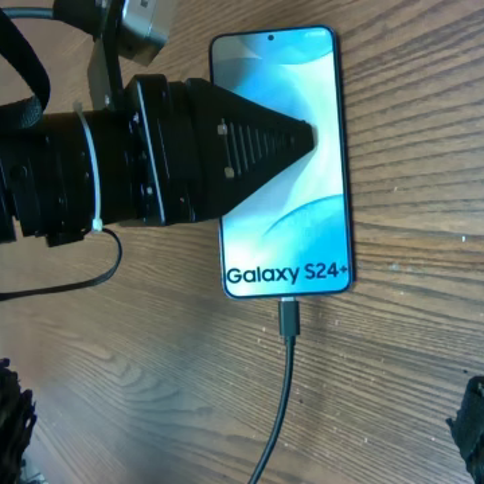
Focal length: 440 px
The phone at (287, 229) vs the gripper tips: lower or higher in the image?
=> higher
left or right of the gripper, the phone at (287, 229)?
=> right
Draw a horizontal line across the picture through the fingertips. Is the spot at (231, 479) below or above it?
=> below
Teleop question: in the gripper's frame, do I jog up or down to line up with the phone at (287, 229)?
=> down
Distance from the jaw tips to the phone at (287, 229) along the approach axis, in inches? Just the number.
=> 6.5
